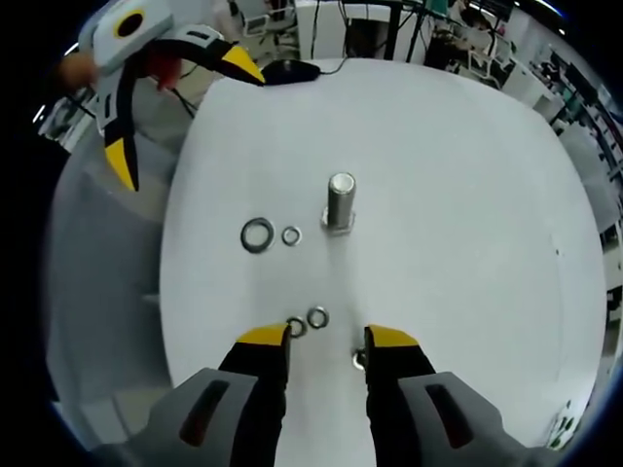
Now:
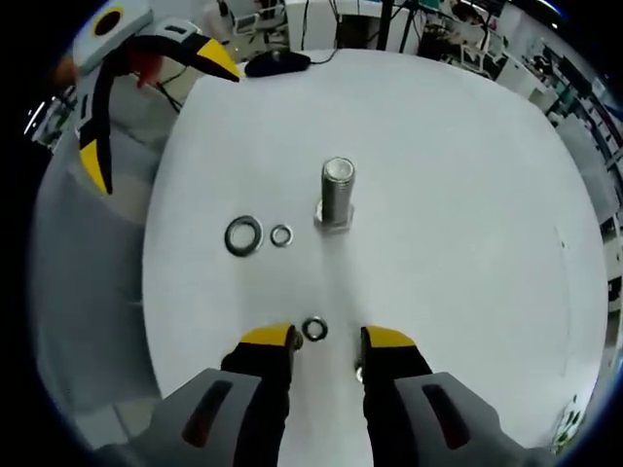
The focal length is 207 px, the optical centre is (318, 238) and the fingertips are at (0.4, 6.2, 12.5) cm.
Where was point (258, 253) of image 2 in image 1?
[270, 251]
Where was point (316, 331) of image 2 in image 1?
[318, 320]
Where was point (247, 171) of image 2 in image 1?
[261, 177]
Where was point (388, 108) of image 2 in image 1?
[392, 119]
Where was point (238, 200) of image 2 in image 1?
[250, 203]
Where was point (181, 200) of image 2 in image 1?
[199, 201]
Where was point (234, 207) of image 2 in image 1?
[249, 210]
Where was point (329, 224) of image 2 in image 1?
[333, 227]
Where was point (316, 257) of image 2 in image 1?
[322, 256]
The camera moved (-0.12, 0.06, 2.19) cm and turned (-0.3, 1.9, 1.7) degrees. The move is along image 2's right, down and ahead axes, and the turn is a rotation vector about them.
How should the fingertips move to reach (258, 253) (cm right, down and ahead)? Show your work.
Same point in image 1: (270, 251)
Lens distortion: small
With the camera's turn undone = (270, 251) rotated by (0.3, -1.9, -1.7) degrees = (263, 252)
Shift in x = 263 − 258 = 5 px, too small to triangulate
Estimated depth ≈ 16.4 cm
Right of the camera ≈ -4.9 cm
Down from the camera ≈ 1.3 cm
From the fingertips = (right, down, depth) − fingertips = (-4.9, 1.3, 16.4) − (0.4, 6.2, 12.5) = (-5.3, -4.9, 3.9) cm
Between the fingers? no
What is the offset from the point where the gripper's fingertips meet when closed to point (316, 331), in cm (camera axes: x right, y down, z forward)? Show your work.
Same point in image 1: (318, 320)
Lens distortion: too large to triangulate
Estimated depth ≈ 14.3 cm
Right of the camera ≈ -0.1 cm
Down from the camera ≈ 7.0 cm
From the fingertips = (right, down, depth) − fingertips = (-0.1, 7.0, 14.3) − (0.4, 6.2, 12.5) = (-0.5, 0.8, 1.8) cm
Between the fingers? no
